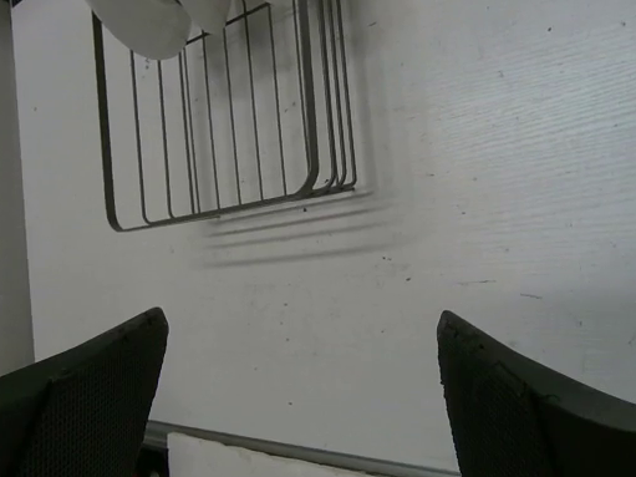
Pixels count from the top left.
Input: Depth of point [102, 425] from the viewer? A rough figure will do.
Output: 4 inches.
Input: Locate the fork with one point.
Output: Can't see any fork.
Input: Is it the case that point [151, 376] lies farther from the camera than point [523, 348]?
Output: No.
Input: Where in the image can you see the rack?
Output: [311, 122]
